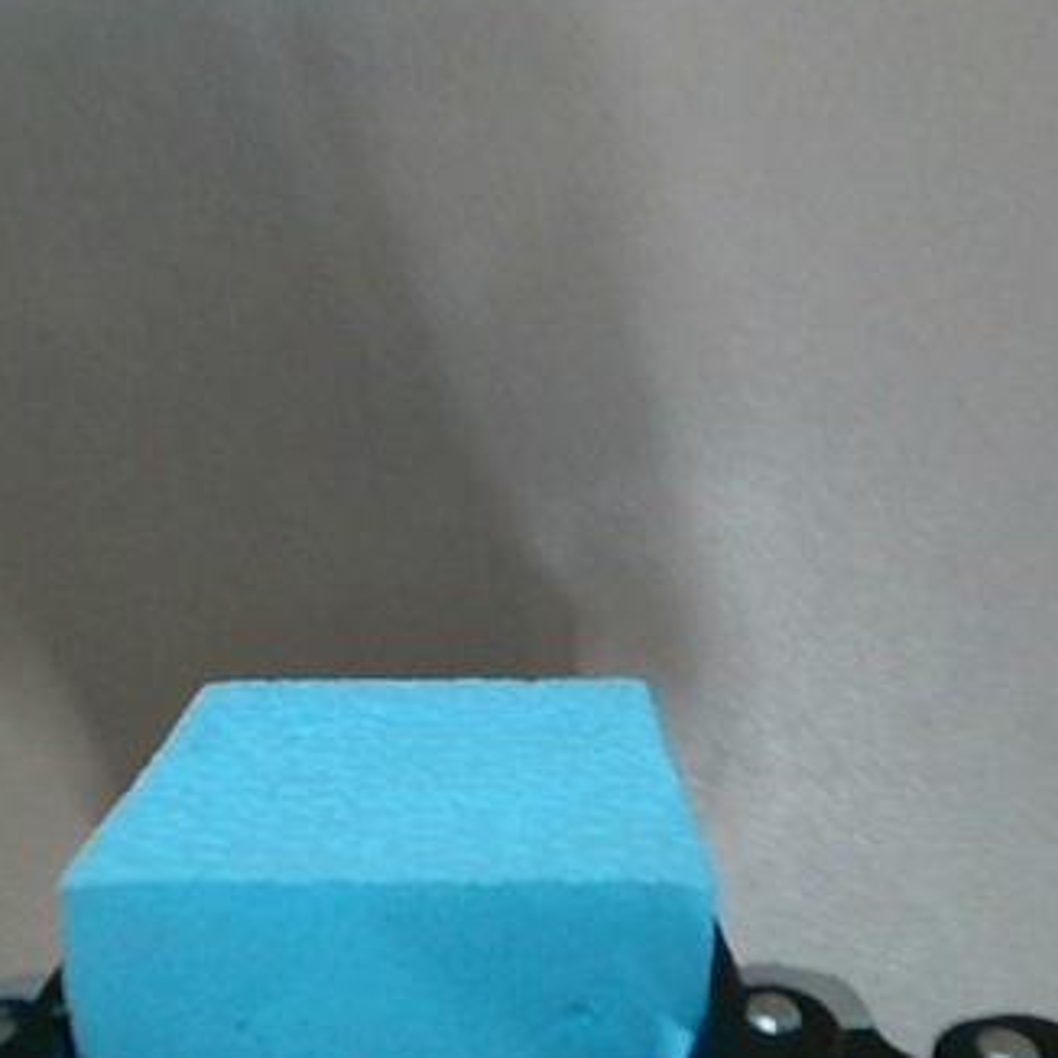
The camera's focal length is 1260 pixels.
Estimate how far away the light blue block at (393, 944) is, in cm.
10.9
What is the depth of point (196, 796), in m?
0.126
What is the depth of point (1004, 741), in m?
0.189
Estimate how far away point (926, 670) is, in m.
0.188
